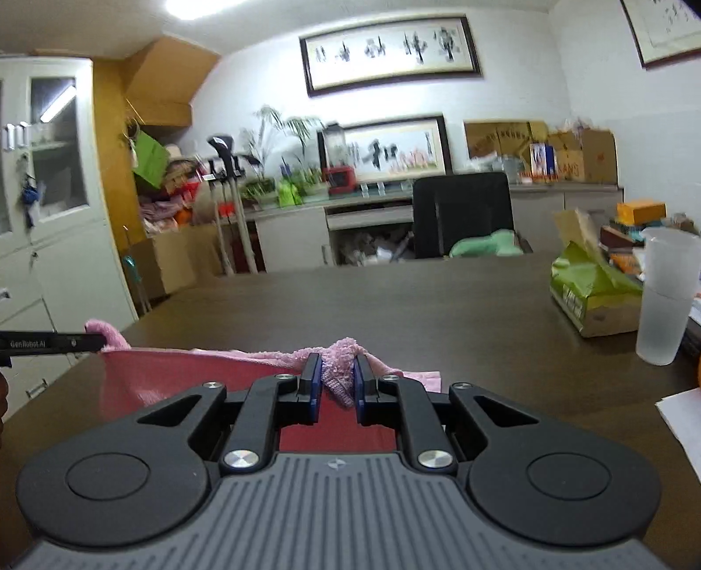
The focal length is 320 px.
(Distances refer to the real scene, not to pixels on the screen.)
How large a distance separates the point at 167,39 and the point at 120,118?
58.5 centimetres

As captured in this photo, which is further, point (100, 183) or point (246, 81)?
point (246, 81)

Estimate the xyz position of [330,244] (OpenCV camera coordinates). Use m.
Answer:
(-0.109, -0.216, 1.743)

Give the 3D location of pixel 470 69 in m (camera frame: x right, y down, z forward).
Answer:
(0.802, -1.422, 1.721)

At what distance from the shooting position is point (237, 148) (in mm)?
2065

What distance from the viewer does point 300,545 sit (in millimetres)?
38

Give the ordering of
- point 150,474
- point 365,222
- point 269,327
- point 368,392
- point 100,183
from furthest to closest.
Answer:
1. point 365,222
2. point 100,183
3. point 269,327
4. point 368,392
5. point 150,474

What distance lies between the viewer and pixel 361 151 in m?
2.07

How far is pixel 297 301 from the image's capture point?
0.59 metres

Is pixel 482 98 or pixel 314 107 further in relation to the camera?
pixel 314 107

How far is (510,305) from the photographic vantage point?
452 millimetres

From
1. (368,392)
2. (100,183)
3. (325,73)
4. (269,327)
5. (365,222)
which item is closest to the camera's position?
(368,392)

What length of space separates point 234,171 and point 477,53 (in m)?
1.74

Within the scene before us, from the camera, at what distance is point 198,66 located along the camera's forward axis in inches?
73.00

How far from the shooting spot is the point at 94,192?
40.54 inches

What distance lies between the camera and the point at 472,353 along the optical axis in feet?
1.17

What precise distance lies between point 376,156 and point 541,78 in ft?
4.38

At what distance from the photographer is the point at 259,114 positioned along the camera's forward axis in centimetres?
171.0

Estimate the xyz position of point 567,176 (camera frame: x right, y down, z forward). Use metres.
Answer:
(1.298, -0.648, 1.563)

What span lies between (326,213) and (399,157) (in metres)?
0.71

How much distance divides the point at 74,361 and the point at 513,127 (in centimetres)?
267.7

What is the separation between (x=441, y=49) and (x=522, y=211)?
124.7 centimetres
